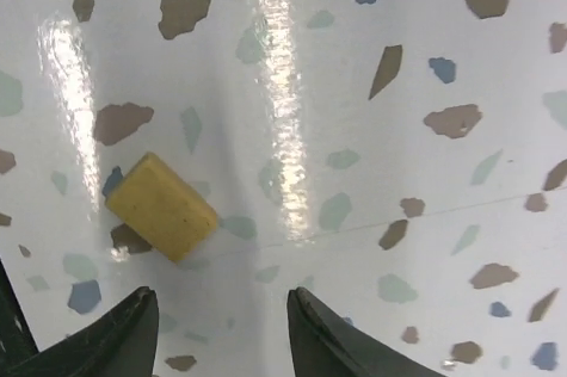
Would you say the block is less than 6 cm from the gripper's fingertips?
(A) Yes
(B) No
A
